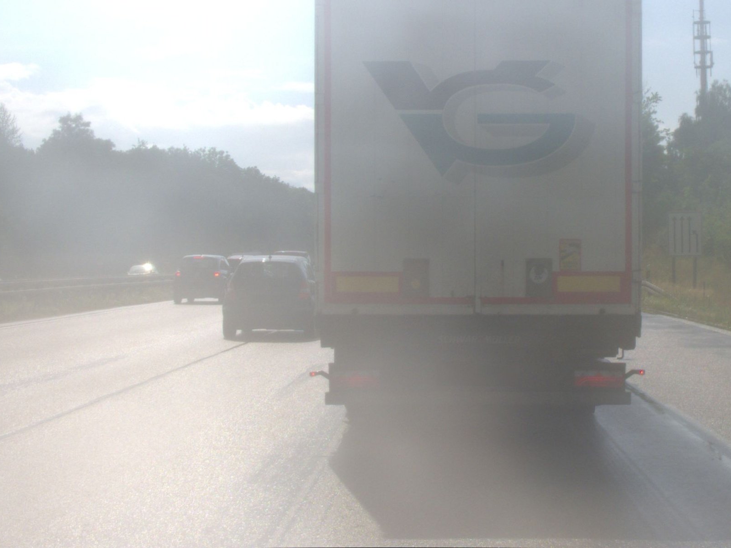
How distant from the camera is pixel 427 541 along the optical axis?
8.42m

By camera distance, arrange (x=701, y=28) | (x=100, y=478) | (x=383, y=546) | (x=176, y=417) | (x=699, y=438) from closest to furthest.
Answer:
1. (x=383, y=546)
2. (x=100, y=478)
3. (x=701, y=28)
4. (x=699, y=438)
5. (x=176, y=417)

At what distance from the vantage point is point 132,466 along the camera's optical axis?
36.6ft

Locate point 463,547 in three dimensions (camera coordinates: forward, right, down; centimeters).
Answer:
(808, 51, 140)

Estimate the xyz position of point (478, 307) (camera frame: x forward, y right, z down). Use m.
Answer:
(11.91, 0.86, 0.25)

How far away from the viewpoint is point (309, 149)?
11.9 m

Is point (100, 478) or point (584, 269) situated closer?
point (100, 478)

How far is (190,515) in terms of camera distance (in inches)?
359

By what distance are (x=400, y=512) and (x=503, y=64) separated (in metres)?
4.07

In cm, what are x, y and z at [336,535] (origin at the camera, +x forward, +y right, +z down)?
(864, -16, 144)

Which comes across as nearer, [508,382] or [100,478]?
[100,478]

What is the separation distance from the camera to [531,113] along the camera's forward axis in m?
11.9

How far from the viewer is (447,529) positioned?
344 inches

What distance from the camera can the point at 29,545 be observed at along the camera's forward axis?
8.25 meters

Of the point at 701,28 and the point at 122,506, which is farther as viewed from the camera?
the point at 701,28

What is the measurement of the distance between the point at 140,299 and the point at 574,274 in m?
39.1

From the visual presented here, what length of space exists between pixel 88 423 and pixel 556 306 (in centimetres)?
471

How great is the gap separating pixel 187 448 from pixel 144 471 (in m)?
1.40

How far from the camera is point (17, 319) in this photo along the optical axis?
36055 mm

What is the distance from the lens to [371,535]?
8373 mm

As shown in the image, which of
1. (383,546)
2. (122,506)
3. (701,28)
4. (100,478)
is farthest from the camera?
(701,28)

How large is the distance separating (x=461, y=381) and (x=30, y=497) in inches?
152

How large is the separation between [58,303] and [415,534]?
1321 inches
